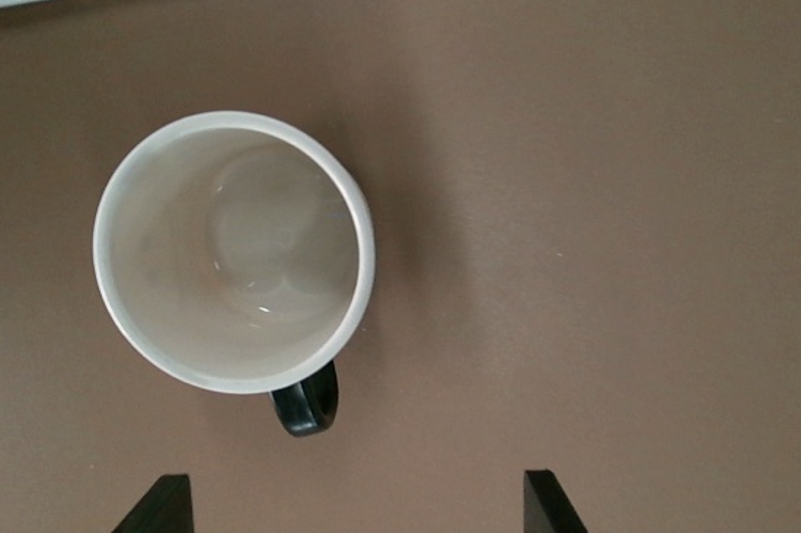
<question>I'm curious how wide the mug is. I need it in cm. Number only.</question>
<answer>9.6</answer>
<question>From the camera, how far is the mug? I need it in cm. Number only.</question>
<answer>27.4</answer>
